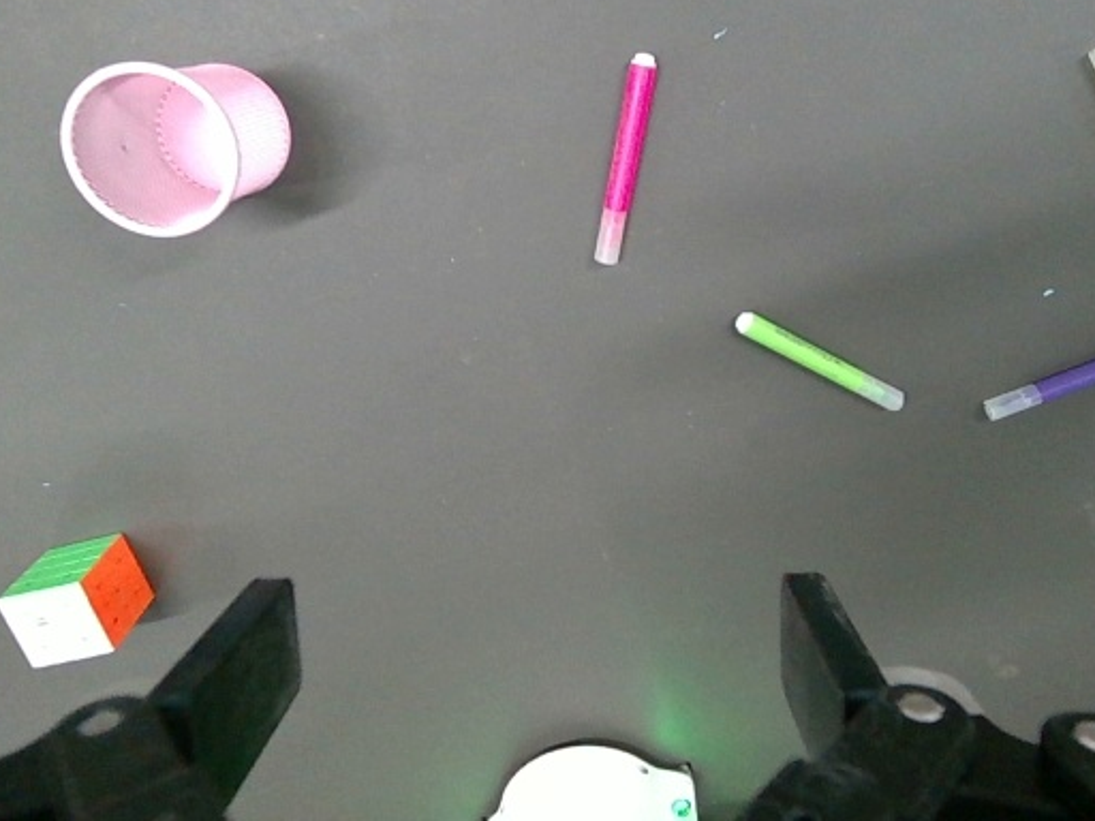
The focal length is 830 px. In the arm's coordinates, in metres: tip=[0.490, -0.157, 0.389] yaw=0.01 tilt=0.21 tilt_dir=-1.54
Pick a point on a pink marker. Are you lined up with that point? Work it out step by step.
Pink marker: pixel (638, 95)
Where the gripper would land: (575, 234)
Offset right in the image: about 0.041 m
Offset up in the image: about 0.089 m
Image right, in the arm's axes = (cos(yaw), sin(yaw)) = (cos(0.01), sin(0.01)) = (1.000, 0.010)
Image up, in the arm's axes = (-sin(yaw), cos(yaw)) = (-0.010, 1.000)
Move = offset right * image right + offset up * image up = 0.041 * (1.000, 0.010) + 0.089 * (-0.010, 1.000) = (0.040, 0.089) m
Target = tip + move = (0.490, -0.157) + (0.040, 0.089) = (0.530, -0.068) m
Length of the move = sqrt(0.040^2 + 0.089^2) = 0.098 m
Lined up (within 0.02 m)? 0.098 >= 0.02, so no
